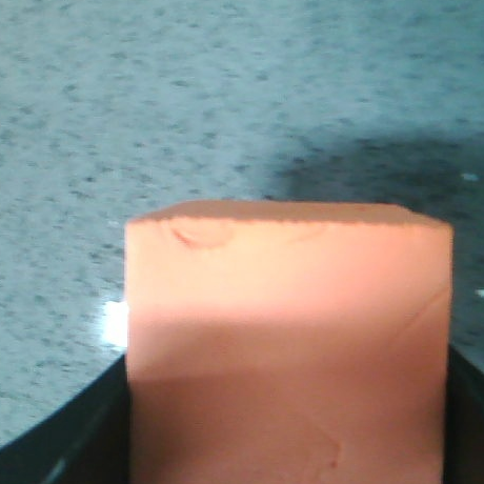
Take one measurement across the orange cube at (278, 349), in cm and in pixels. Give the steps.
Real size ≈ 5.2 cm
Endpoints: (127, 349), (447, 349)
Size in pixels = 447 − 127 = 320 px
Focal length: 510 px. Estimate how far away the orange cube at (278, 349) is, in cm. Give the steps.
Depth = focal length × real size ÷ size in pixels = 510 × 5.2 ÷ 320 = 8.3 cm
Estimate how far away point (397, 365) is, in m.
0.082
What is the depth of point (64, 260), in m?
0.186
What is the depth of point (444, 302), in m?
0.083
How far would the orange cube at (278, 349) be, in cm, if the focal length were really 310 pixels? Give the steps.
Depth = focal length × real size ÷ size in pixels = 310 × 5.2 ÷ 320 = 5.0 cm
